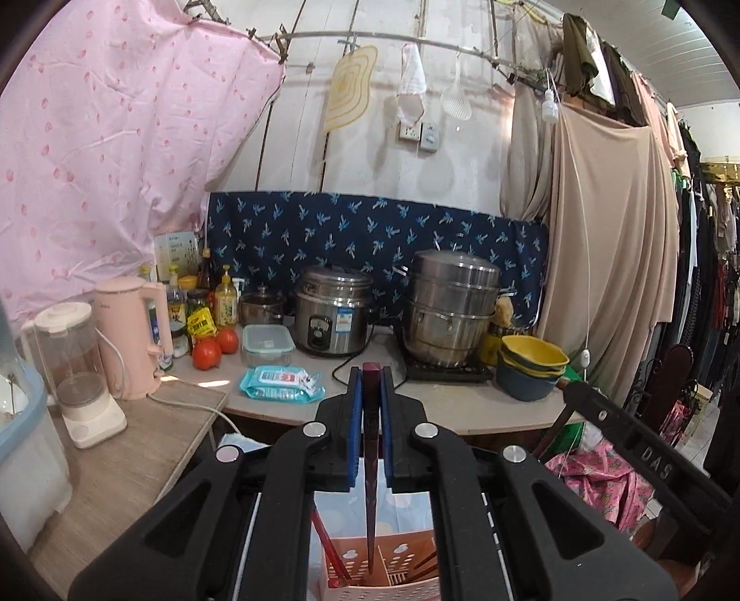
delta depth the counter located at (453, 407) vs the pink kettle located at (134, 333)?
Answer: approx. 26.5 centimetres
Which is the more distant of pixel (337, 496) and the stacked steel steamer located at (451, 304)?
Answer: the stacked steel steamer located at (451, 304)
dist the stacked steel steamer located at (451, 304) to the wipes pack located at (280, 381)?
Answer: approx. 48.4 centimetres
